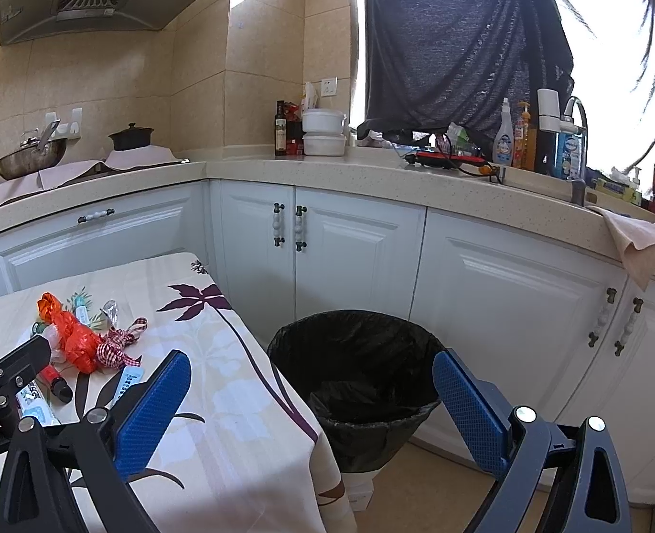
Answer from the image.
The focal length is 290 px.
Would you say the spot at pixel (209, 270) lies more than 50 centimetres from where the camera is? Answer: yep
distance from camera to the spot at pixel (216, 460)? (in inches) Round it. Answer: 7 inches
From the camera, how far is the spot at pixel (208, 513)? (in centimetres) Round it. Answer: 14 centimetres
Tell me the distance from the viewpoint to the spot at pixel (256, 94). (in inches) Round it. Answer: 41 inches
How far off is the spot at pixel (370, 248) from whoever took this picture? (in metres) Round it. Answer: 0.65 metres
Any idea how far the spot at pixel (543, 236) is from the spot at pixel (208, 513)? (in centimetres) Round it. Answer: 57 centimetres
